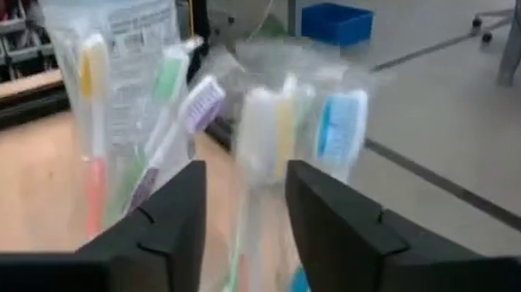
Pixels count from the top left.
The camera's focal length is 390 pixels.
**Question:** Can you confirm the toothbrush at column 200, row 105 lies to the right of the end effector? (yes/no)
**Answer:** No.

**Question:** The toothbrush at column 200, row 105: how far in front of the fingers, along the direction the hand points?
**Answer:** 9.9 centimetres.

